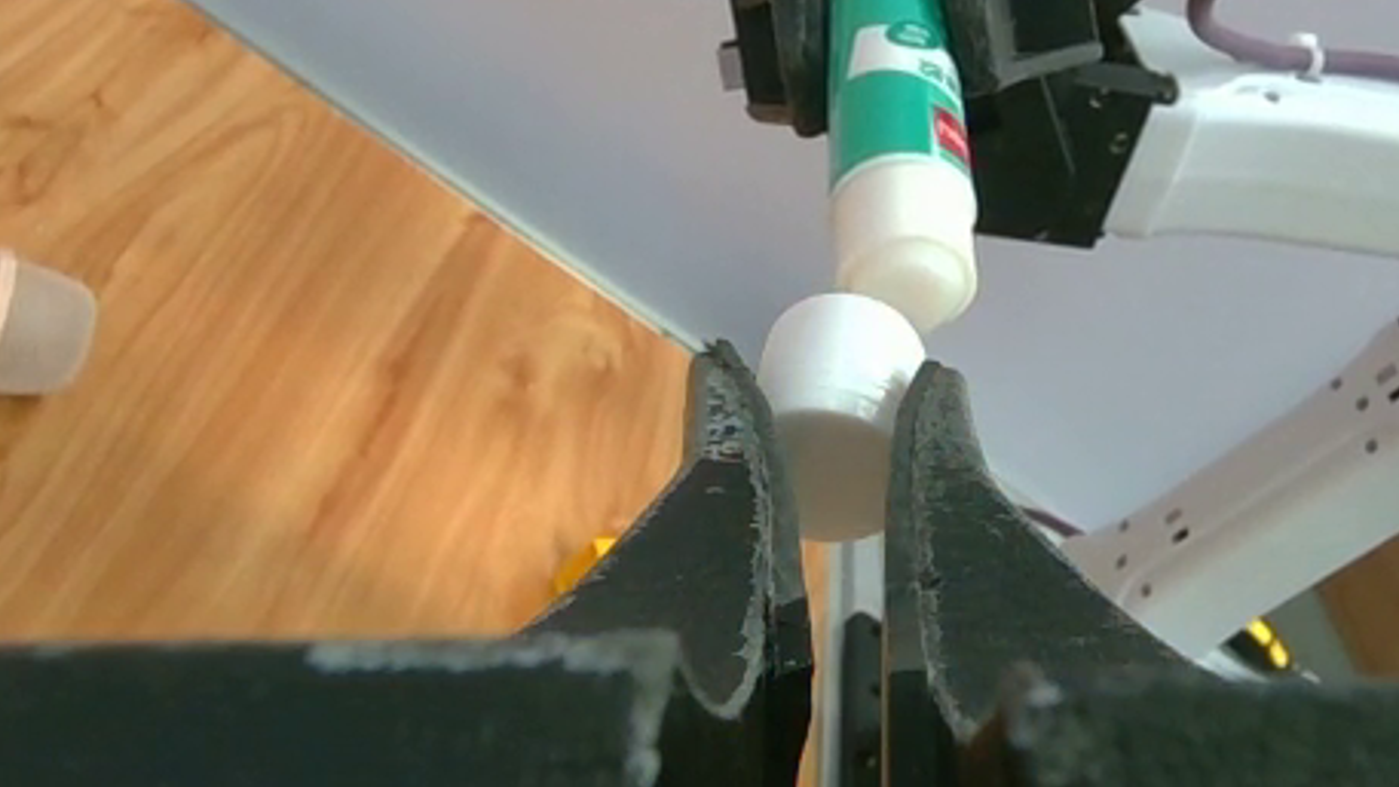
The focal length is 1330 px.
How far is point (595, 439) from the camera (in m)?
0.669
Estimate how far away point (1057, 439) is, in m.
0.934
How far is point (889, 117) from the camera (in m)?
0.174
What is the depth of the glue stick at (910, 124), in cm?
18.1
